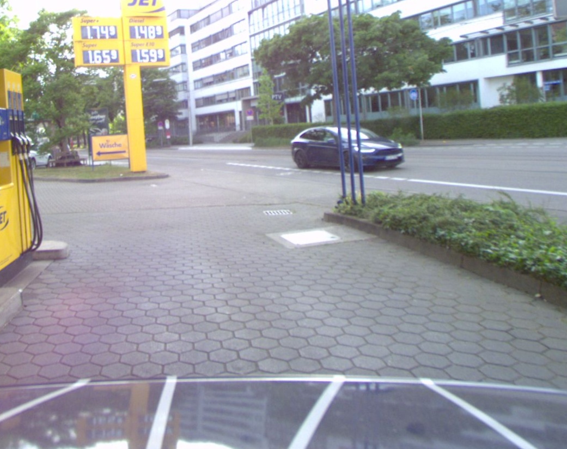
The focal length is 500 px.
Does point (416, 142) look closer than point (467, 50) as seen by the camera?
Yes

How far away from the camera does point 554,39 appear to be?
117 ft

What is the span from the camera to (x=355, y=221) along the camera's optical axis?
27.8 feet

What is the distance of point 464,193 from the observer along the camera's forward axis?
43.5 ft

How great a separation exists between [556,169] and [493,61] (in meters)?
25.7

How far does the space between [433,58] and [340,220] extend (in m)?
27.7

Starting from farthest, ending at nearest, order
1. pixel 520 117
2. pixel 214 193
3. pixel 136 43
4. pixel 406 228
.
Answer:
pixel 520 117 → pixel 136 43 → pixel 214 193 → pixel 406 228

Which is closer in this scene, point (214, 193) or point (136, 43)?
point (214, 193)

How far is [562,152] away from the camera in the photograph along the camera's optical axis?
21.8m

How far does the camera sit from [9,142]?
511cm

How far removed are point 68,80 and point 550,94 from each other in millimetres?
29575

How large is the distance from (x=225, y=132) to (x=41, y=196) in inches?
2002

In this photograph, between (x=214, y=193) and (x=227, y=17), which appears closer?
(x=214, y=193)

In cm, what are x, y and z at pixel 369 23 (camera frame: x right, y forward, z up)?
(540, 3223, 1290)

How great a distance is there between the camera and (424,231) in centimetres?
673

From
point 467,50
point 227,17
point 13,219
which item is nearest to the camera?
point 13,219

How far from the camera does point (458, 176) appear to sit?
52.7ft

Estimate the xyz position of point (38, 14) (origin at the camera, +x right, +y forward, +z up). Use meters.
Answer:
(-12.97, 23.05, 10.99)

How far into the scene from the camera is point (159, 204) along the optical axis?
40.7 ft

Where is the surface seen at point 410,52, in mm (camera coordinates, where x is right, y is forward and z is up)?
(7543, 31333, 10508)

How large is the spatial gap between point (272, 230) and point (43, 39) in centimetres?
2225

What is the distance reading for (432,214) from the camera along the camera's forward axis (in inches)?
278

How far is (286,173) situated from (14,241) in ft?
51.1
